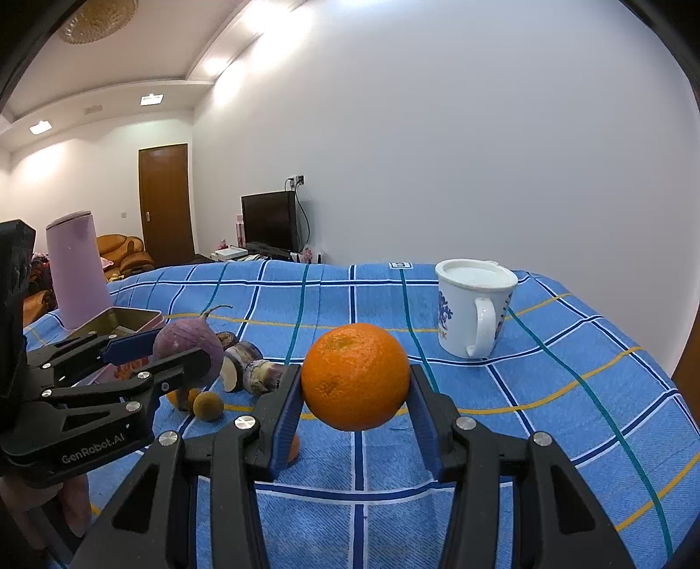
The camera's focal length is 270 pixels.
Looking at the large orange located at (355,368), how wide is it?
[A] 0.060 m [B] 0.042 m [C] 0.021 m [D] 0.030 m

[B]

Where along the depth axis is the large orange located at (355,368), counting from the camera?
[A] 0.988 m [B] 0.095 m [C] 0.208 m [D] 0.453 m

[B]

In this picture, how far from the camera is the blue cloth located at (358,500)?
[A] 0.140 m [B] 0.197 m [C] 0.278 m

[A]

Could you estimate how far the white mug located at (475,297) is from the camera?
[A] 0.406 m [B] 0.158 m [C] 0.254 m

[C]

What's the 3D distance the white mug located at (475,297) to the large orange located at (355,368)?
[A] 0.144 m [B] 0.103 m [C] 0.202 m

[C]

